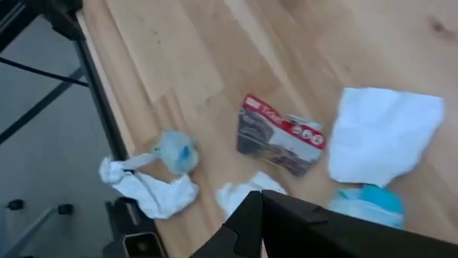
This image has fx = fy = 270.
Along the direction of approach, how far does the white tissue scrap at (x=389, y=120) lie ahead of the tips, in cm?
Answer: Approx. 11.7cm.
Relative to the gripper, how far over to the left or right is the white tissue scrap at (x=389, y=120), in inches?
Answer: Right by 4.5in.
